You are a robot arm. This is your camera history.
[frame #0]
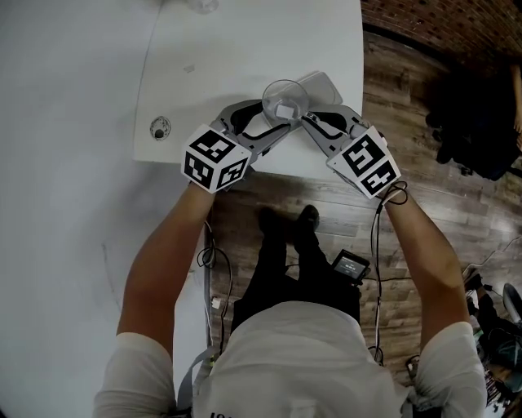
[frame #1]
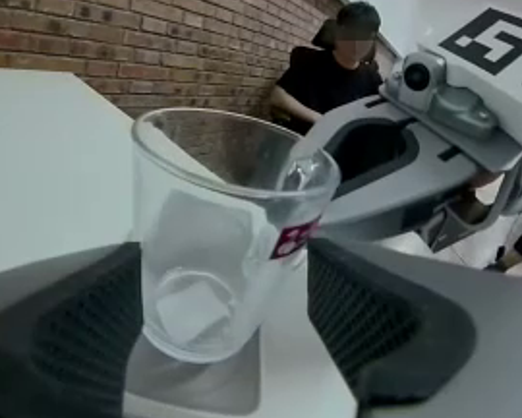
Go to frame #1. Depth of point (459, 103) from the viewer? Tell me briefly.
Depth: 146 mm.
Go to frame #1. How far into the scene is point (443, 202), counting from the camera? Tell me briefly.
Close to 147 mm.
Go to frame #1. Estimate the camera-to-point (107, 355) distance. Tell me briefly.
I'd say 81 mm.
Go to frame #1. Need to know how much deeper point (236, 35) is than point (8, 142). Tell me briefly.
Roughly 906 mm farther from the camera.
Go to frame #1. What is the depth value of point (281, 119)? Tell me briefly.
Its depth is about 1305 mm.
